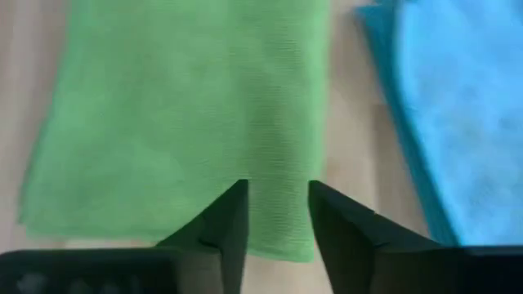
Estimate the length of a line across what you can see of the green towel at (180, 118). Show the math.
True size ≈ 15.9 cm
Edge pixels: (51, 107), (321, 131)
Size in pixels = √((321 - 51)² + (131 - 107)²) = 271 px
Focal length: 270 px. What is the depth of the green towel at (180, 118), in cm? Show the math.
Depth = focal length · true size / size in pixels = 270 · 15.9 / 271 = 15.8 cm
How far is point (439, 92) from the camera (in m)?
0.159
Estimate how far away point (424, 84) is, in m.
0.158
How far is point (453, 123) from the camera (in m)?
0.157
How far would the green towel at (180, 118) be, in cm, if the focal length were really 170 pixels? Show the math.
Depth = focal length · true size / size in pixels = 170 · 15.9 / 271 = 10.0 cm
